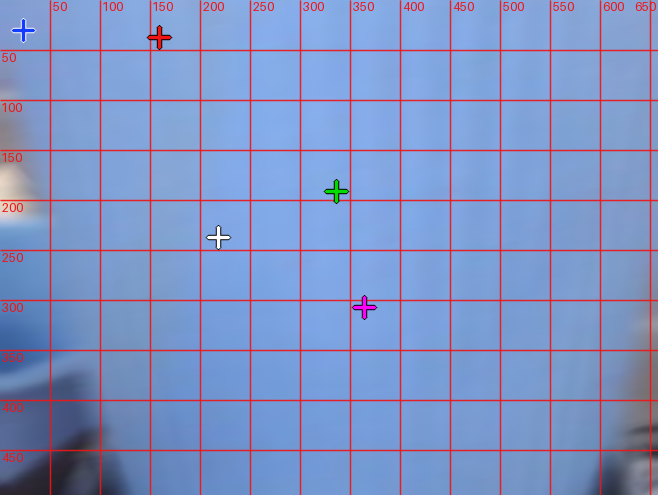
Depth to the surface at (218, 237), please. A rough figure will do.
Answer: ~80 mm
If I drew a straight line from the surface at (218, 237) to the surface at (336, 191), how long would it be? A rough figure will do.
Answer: ~11 mm
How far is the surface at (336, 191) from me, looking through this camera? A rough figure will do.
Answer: ~76 mm
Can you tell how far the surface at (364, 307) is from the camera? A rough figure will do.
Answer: ~82 mm
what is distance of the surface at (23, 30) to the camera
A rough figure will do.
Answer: ~83 mm
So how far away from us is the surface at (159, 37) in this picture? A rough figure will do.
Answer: ~73 mm
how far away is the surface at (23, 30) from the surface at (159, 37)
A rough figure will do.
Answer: ~16 mm
